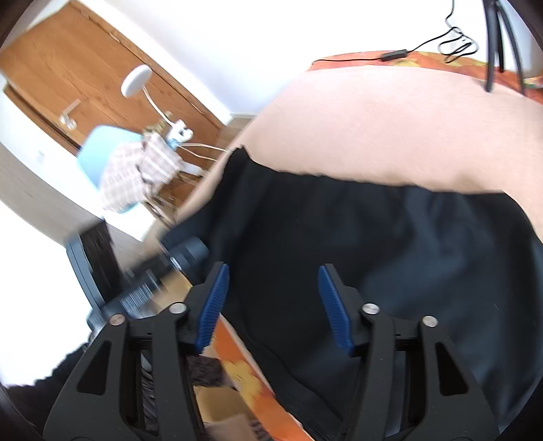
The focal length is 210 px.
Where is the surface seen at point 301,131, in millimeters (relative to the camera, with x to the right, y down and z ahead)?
(51, -149, 333)

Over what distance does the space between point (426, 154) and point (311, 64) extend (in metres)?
0.57

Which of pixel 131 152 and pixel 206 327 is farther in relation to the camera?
pixel 131 152

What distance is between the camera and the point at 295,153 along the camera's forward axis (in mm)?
311

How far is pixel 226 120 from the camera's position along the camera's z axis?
4.957 feet

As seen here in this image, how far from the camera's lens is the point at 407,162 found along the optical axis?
190 millimetres

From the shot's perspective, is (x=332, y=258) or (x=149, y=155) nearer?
(x=332, y=258)

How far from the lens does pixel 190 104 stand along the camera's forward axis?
1.30m

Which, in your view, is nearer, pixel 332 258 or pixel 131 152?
pixel 332 258

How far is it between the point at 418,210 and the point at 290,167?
19.2 centimetres

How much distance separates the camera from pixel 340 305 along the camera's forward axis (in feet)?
0.27

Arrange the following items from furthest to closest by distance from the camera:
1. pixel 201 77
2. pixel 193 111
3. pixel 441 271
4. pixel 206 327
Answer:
pixel 193 111, pixel 201 77, pixel 441 271, pixel 206 327

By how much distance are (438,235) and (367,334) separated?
0.12 meters

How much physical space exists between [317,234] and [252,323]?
0.371 ft

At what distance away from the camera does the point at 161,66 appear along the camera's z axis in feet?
3.39

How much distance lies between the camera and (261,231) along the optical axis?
10.07 inches

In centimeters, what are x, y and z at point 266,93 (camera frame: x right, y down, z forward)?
(-2.5, -61.3, 90.5)

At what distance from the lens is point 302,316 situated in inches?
6.89

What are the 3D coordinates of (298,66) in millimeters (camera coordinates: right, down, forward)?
(93, -529, 590)

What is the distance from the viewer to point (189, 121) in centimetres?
134.2

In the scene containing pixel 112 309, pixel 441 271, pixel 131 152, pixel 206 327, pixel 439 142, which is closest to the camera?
pixel 206 327

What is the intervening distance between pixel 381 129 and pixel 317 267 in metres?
0.19

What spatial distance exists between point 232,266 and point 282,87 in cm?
81.4
